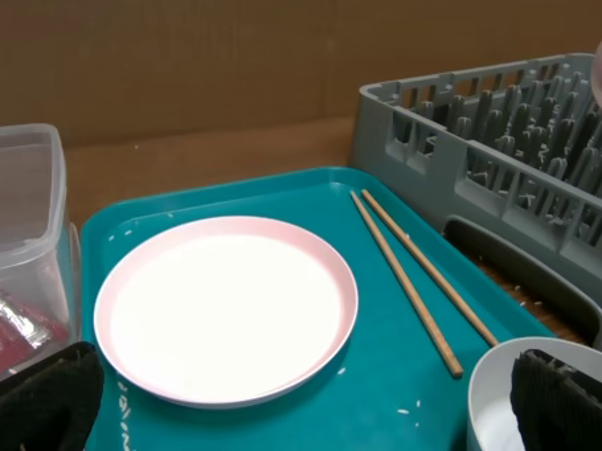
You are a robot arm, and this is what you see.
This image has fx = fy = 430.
1. How far should the hand move laterally to line up with the plate at pixel [226, 307]? (in cm)
6.2 cm left
2. how far is the plate at pixel [226, 307] in front of gripper along the direction its pointing
(in cm)
Roughly 18.8 cm
